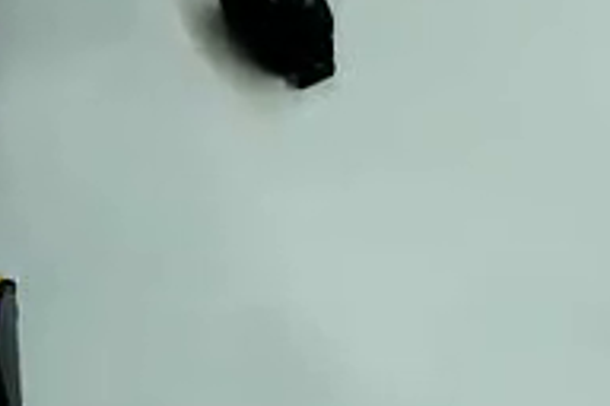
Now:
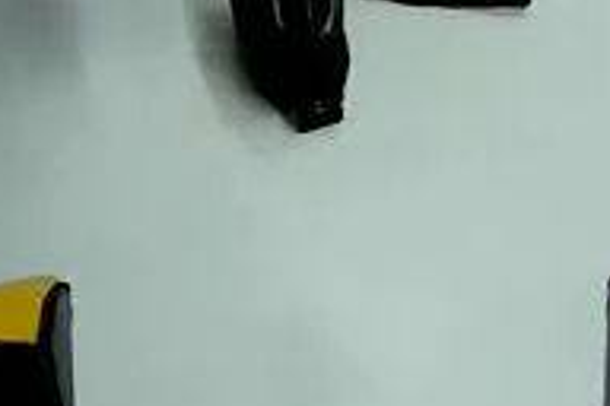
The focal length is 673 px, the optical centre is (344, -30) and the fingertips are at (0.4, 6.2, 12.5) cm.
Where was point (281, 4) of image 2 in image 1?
out of view
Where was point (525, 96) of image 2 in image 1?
[488, 34]
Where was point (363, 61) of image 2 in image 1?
[343, 24]
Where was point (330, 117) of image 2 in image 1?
[325, 72]
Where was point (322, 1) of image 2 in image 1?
out of view
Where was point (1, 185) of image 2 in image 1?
[27, 184]
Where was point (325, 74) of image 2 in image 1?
[314, 37]
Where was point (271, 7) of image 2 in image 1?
out of view
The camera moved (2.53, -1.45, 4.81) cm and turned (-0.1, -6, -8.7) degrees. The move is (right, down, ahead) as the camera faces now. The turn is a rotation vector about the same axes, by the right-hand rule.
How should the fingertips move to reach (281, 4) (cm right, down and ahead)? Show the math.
Match in image 1: out of view, so can't triangulate
Depth ≈ 29.6 cm
Right of the camera = (x - centre x) * depth / focal length = (281 - 344) * 29.6 / 673 = -2.8 cm
Down from the camera = (y - centre y) * depth / focal length = (4 - (-30)) * 29.6 / 673 = 1.5 cm
From the fingertips = (right, down, depth) - fingertips = (-2.8, 1.5, 29.6) - (0.4, 6.2, 12.5) = (-3.2, -4.7, 17.1) cm
Is that point where the fingertips would close? no
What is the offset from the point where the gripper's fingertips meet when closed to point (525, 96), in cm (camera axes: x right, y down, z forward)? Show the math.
Match in image 1: (488, 34)
Lens distortion: too large to triangulate
Depth ≈ 33.9 cm
Right of the camera ≈ 9.5 cm
Down from the camera ≈ 6.6 cm
From the fingertips = (right, down, depth) - fingertips = (9.5, 6.6, 33.9) - (0.4, 6.2, 12.5) = (9.1, 0.4, 21.4) cm
Is that point where the fingertips would close? no
